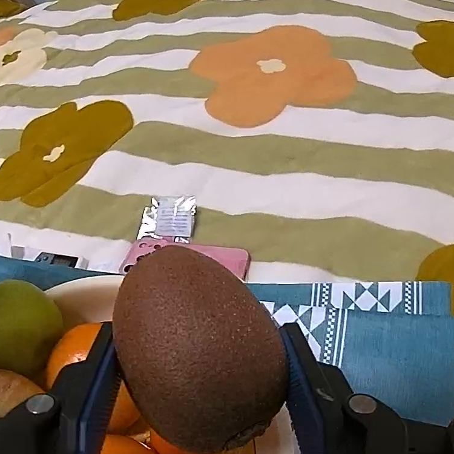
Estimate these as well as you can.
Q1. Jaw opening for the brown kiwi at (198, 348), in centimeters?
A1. Best guess: 4.5 centimeters.

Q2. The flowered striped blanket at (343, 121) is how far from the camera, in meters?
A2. 0.501 meters or so.

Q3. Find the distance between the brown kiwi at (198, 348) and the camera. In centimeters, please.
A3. Depth: 9.1 centimeters.

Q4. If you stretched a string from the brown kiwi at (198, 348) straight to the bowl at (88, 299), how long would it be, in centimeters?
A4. approx 13.6 centimeters

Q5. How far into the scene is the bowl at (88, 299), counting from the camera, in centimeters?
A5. About 21.1 centimeters.

